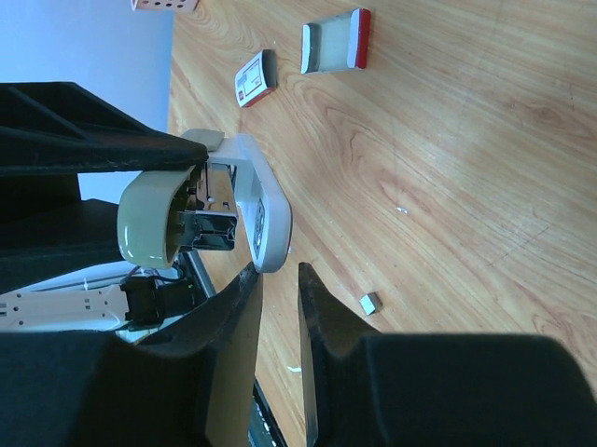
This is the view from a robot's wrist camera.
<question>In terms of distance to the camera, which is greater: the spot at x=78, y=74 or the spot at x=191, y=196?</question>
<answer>the spot at x=78, y=74</answer>
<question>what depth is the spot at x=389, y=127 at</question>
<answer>24.8 cm</answer>
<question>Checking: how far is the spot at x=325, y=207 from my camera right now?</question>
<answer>32.2 cm</answer>
